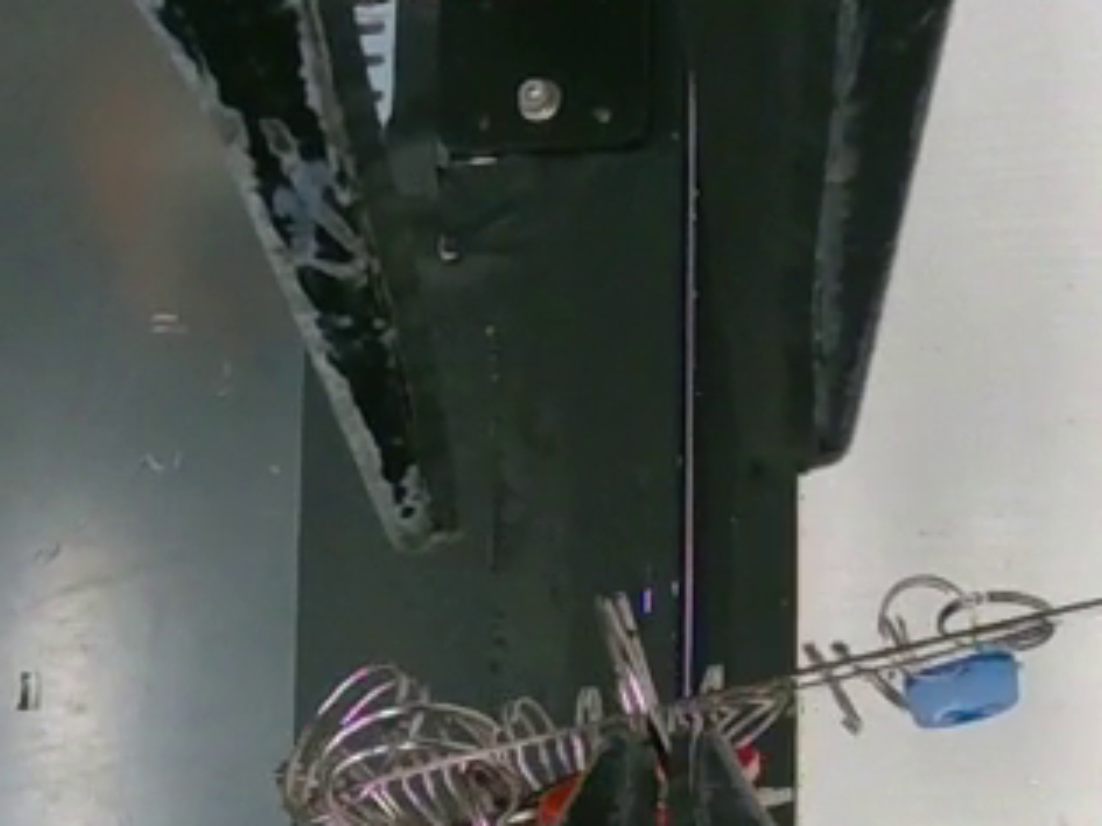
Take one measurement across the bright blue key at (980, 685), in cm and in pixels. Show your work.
Real size ≈ 3.5 cm
Endpoints: (908, 710), (1021, 672)
Apparent size = √((1021 − 908)² + (710 − 672)²) = 119 px
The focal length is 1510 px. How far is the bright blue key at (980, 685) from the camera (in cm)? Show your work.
Depth = focal length × real size / apparent size = 1510 × 3.5 / 119 = 44.4 cm
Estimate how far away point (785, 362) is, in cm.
11.1
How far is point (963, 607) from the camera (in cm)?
45.6
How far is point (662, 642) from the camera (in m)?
0.47
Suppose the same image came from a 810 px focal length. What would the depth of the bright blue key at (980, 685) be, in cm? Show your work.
Depth = focal length × real size / apparent size = 810 × 3.5 / 119 = 23.8 cm
